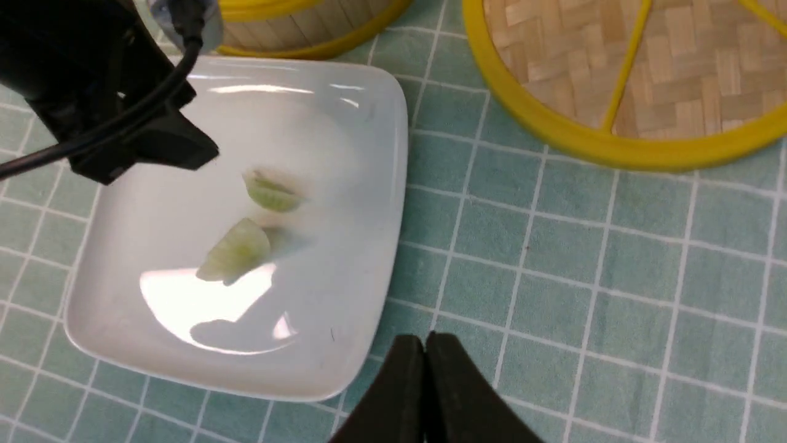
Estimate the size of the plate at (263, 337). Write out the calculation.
Physical size ≈ 24.2 cm
Edge pixels: (206, 387), (280, 61)
Size in the image = sqrt((280 - 206)^2 + (387 - 61)^2) = 334 px
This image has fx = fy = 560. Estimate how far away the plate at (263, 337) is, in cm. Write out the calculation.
Depth = focal length * physical size / size in the image = 560 * 24.2 / 334 = 40.6 cm
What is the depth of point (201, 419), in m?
0.393
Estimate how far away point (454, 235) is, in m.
0.381
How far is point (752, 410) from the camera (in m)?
0.320
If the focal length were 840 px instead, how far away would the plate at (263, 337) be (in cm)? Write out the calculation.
Depth = focal length * physical size / size in the image = 840 * 24.2 / 334 = 60.9 cm
